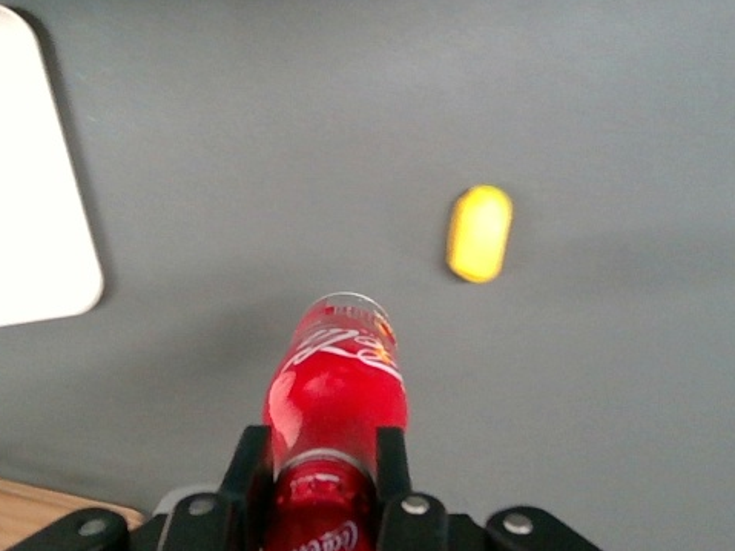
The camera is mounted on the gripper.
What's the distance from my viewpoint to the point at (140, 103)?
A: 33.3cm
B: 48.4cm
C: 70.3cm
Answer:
B
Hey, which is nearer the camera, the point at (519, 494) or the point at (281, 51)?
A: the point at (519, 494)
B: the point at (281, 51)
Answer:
B
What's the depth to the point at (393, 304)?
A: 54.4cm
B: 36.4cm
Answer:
A
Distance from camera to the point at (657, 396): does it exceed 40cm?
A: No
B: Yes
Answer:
B
